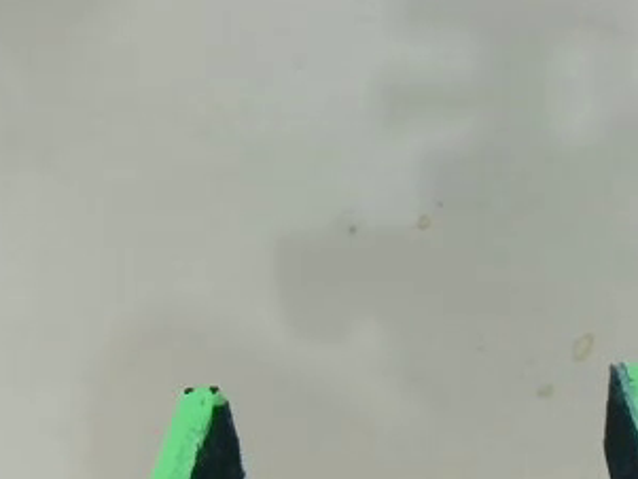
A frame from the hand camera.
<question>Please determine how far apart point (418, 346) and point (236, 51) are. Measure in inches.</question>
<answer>I'd say 5.1 inches.</answer>
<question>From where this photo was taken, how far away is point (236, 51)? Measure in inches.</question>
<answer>10.8 inches or so.</answer>
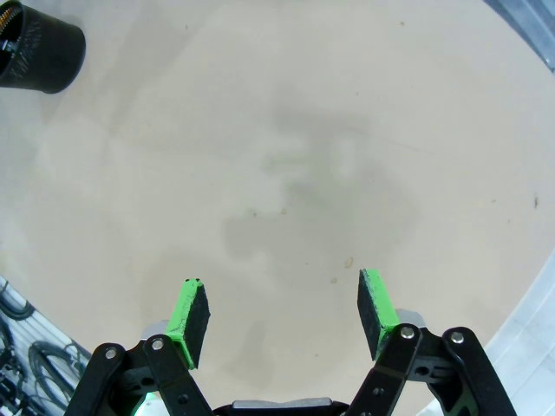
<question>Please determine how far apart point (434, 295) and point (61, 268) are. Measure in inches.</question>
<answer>I'd say 16.6 inches.</answer>
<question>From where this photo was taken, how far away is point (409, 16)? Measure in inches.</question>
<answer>9.3 inches or so.</answer>
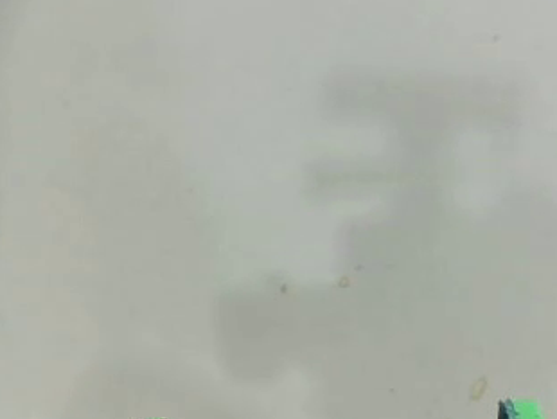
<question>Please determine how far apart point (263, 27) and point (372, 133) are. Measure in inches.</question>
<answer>I'd say 2.6 inches.</answer>
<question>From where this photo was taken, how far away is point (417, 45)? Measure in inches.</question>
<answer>10.4 inches or so.</answer>
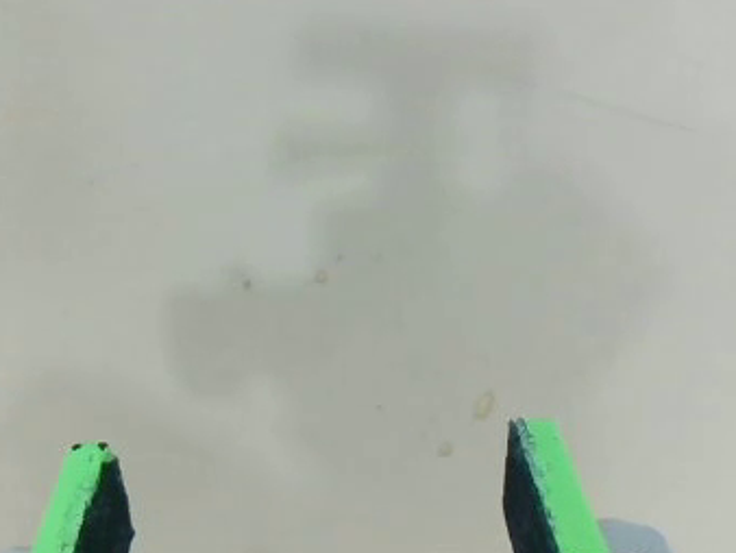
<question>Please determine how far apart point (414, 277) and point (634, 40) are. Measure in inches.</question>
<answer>I'd say 4.7 inches.</answer>
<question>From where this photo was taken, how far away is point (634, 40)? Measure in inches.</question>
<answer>10.6 inches or so.</answer>
